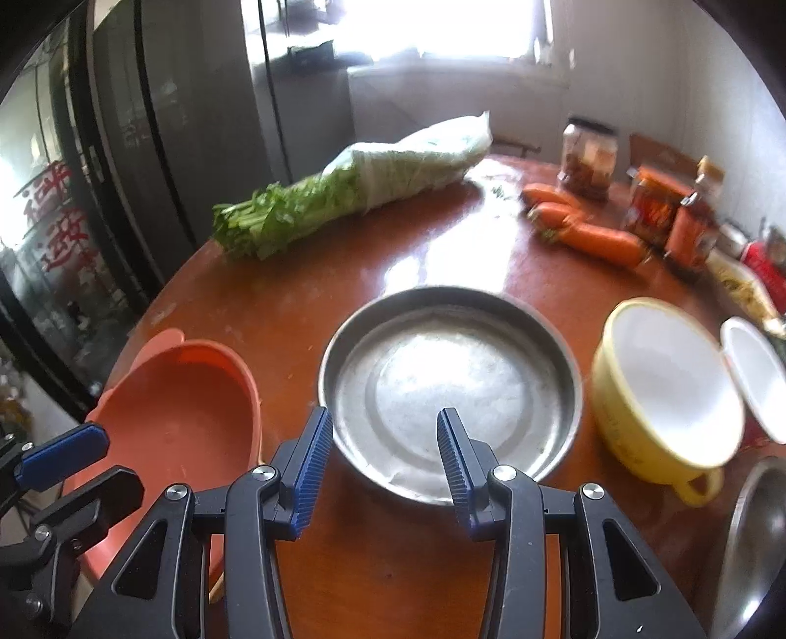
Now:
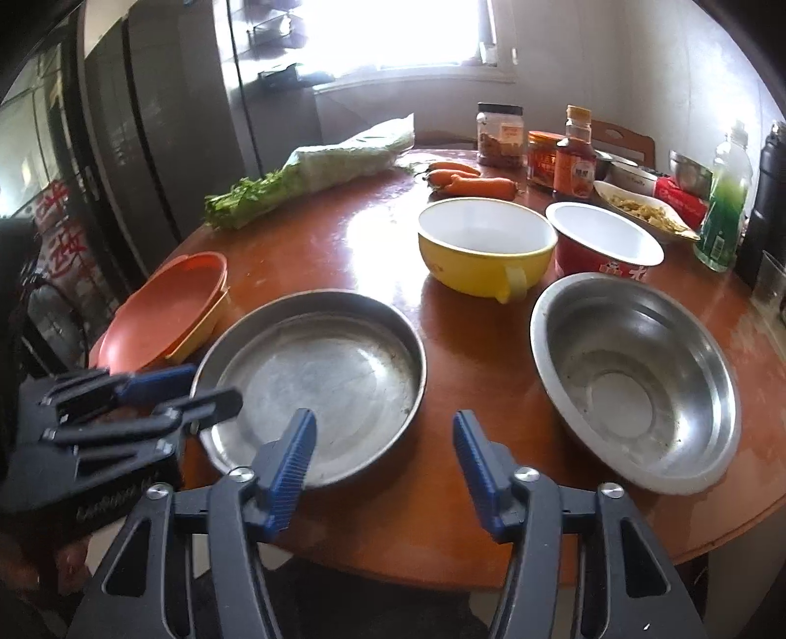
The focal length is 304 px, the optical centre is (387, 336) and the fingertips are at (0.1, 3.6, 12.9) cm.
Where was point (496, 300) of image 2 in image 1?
[673, 489]
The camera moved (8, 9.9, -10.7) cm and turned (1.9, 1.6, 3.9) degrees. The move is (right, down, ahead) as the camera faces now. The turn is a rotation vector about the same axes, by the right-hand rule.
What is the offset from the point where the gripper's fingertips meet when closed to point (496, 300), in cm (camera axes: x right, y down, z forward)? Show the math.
Match in image 1: (673, 489)
Lens distortion: too large to triangulate
Depth ≈ 21.7 cm
Right of the camera ≈ 8.2 cm
Down from the camera ≈ -2.7 cm
From the fingertips = (right, down, depth) − fingertips = (8.2, -2.7, 21.7) − (0.1, 3.6, 12.9) = (8.1, -6.3, 8.8) cm
Would the fingertips close on that exact spot? no
